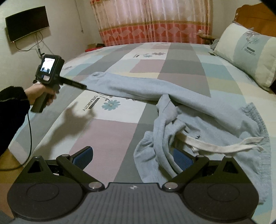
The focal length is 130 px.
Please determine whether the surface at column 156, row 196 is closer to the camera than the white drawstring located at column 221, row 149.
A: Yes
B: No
A
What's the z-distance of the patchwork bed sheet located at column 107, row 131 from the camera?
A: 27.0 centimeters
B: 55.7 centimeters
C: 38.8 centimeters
C
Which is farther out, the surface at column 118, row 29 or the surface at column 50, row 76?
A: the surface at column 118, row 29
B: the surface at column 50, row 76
A
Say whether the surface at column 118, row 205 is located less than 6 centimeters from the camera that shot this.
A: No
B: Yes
B
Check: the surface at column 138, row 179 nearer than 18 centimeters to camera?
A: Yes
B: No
B
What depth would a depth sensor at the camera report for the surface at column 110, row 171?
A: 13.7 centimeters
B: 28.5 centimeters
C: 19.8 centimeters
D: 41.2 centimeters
B
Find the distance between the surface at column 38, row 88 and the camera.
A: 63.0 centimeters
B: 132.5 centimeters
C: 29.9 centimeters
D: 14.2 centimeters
C
